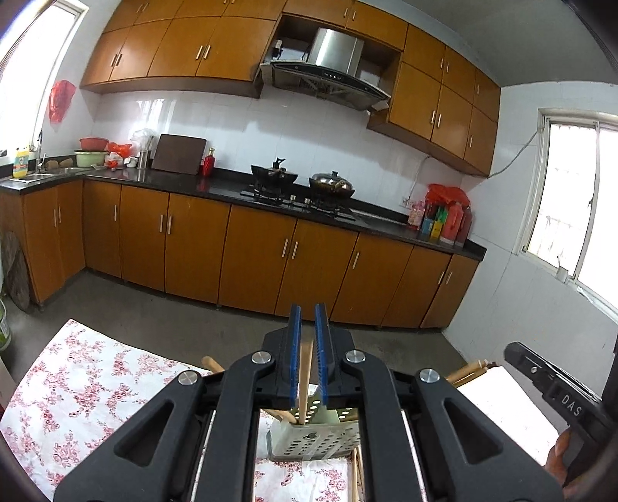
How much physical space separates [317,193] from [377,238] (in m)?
0.492

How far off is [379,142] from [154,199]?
5.618ft

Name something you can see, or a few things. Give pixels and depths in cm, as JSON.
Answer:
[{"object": "perforated utensil holder", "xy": [313, 436], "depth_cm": 20.8}, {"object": "kitchen counter", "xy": [216, 189], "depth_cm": 133.2}]

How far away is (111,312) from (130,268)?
0.343m

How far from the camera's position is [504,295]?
51.98 inches

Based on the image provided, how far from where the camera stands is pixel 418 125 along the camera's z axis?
139.3cm

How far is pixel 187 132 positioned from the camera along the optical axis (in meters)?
1.537

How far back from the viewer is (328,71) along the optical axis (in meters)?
1.126

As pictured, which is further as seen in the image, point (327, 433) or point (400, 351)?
point (400, 351)

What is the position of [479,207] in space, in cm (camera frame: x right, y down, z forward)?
(153.0, -39.2, 171.0)

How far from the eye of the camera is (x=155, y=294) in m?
1.396

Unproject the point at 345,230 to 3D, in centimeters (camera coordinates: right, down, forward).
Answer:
(21.5, -12.0, 138.1)

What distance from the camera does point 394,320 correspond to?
5.545 feet

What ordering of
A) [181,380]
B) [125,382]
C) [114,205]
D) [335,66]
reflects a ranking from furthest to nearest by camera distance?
[335,66]
[114,205]
[125,382]
[181,380]

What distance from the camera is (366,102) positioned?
1.428 meters

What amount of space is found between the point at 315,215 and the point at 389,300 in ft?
2.681

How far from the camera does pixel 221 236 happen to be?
129.8 centimetres

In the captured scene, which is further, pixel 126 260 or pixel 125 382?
pixel 126 260
